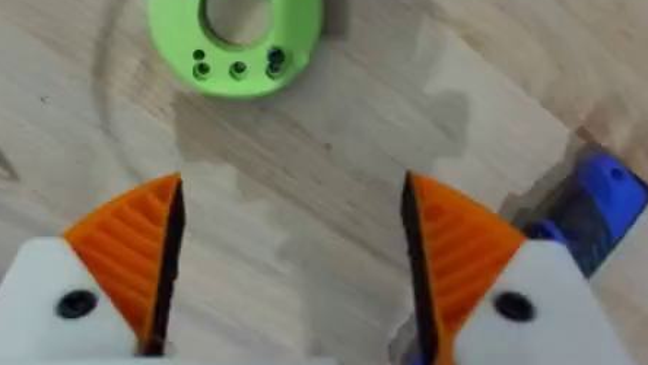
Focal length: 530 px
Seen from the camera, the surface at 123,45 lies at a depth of 28 cm.
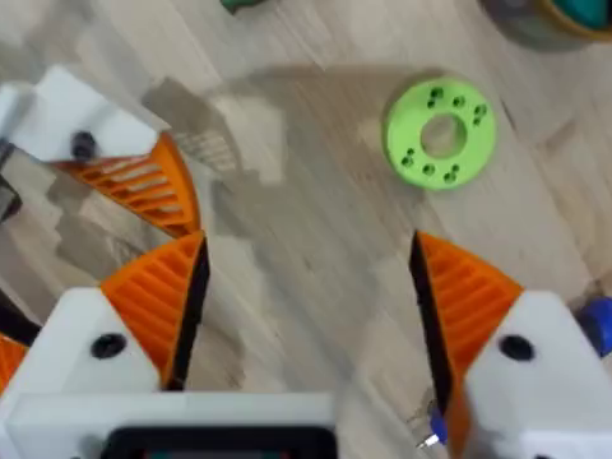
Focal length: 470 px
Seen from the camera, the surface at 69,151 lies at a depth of 20 cm.
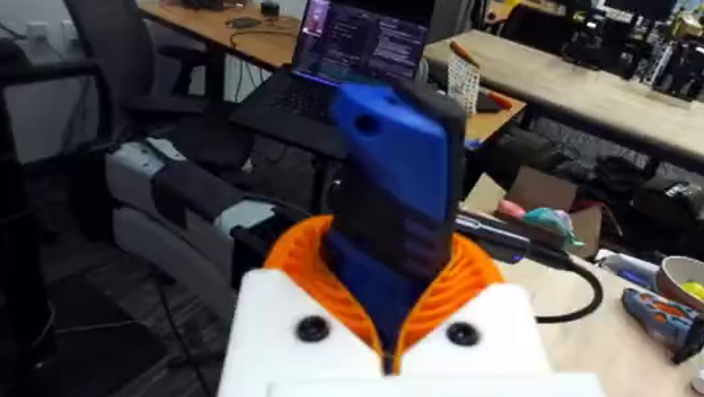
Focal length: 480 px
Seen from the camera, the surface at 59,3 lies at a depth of 180 cm.
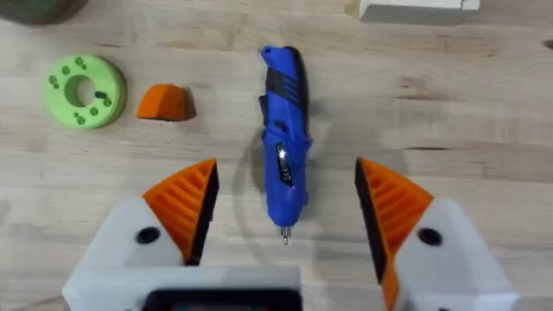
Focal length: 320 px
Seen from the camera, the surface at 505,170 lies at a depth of 38 cm.
